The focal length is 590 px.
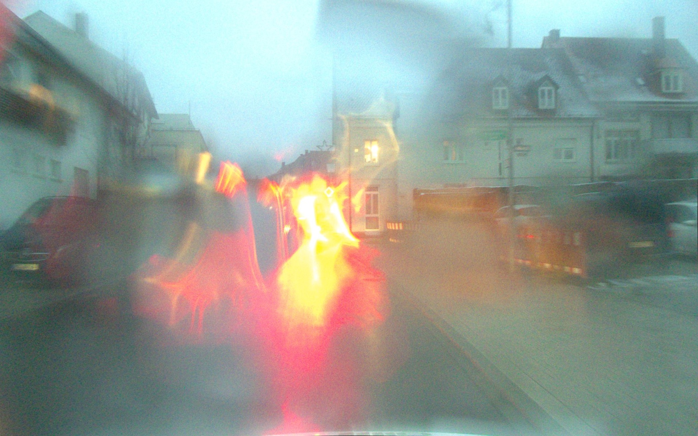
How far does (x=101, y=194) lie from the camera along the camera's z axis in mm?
30583

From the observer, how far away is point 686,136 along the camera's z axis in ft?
120

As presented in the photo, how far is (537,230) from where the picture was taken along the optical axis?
13.6 metres

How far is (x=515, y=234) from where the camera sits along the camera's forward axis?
45.9ft

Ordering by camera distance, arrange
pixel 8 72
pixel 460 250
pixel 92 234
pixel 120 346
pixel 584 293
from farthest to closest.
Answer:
pixel 8 72, pixel 460 250, pixel 92 234, pixel 584 293, pixel 120 346

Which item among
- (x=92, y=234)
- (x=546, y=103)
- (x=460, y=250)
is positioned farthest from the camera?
(x=546, y=103)

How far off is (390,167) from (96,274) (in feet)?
78.3

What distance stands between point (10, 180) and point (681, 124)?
125ft

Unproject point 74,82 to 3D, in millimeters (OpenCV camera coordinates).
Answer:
(-12270, -5508, 25690)

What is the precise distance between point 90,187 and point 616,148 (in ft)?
109

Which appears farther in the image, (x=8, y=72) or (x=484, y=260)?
(x=8, y=72)

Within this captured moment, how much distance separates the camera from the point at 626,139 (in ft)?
125

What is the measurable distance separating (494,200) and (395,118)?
8955mm

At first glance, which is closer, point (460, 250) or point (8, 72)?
point (460, 250)

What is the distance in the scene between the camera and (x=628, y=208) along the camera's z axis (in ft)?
42.1

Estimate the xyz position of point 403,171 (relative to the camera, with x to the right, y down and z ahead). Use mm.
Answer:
(2882, -2425, 34630)

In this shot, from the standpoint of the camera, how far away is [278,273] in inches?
894

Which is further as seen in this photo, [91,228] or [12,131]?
[12,131]

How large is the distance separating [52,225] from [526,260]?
10.8 meters

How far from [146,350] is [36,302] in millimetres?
6962

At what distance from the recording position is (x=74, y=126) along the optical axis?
26.1 m

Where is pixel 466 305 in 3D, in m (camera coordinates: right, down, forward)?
(1.79, 1.38, 9.35)

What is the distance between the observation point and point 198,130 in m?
73.0
